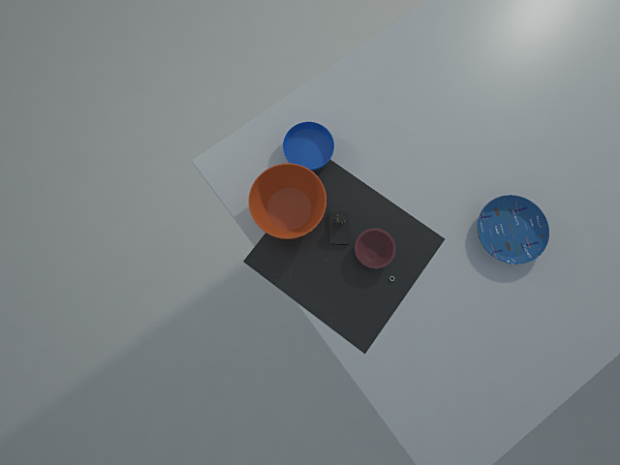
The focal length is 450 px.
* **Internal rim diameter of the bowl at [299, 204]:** 0.149 meters
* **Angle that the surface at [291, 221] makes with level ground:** 0 deg
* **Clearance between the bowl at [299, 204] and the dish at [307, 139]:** 0.018 meters
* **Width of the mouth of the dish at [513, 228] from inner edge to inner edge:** 0.143 meters
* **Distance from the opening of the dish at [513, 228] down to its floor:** 0.022 meters
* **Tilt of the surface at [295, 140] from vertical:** 89 deg
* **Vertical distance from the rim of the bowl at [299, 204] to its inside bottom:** 0.064 meters
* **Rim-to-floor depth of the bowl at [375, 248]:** 0.024 meters
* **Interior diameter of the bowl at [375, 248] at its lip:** 0.073 meters
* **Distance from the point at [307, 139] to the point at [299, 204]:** 0.151 meters
